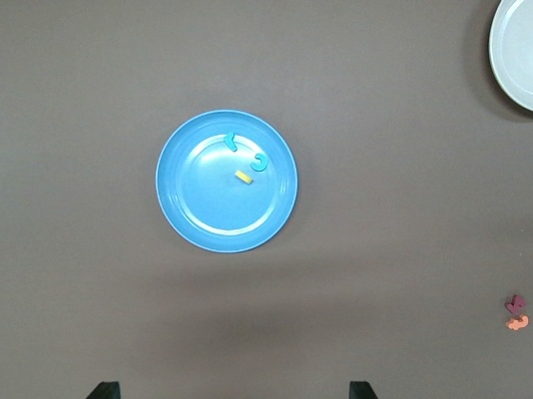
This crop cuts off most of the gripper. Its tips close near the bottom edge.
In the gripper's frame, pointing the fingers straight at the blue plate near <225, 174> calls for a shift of 4.1 cm to the left and 12.7 cm up.
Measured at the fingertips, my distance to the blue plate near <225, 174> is 42.3 cm.
